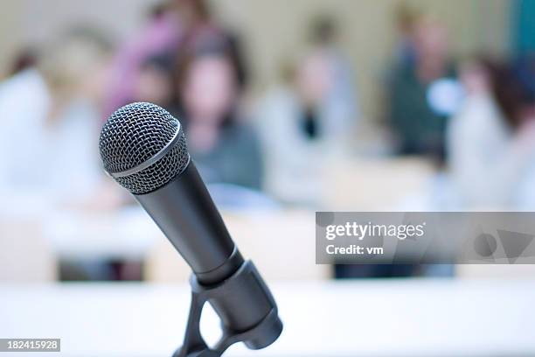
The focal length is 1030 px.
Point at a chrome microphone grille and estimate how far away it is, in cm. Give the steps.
Pixel: (142, 147)
Opposite edges: (117, 109), (167, 182)
Span in pixels = sqrt((167 - 117)^2 + (182 - 109)^2) = 88 px
Physical span: about 4.9 cm
Depth = focal length * physical span / span in pixels = 1030 * 4.9 / 88 = 57.4 cm
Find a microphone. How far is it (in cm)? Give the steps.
Pixel: (184, 211)
Opposite edges: (118, 109), (268, 344)
Span in pixels = sqrt((268 - 118)^2 + (344 - 109)^2) = 279 px
Physical span: about 15.7 cm
Depth = focal length * physical span / span in pixels = 1030 * 15.7 / 279 = 58.0 cm
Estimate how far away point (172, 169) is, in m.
0.576
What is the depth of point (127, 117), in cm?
58.3
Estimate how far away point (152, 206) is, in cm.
58.0
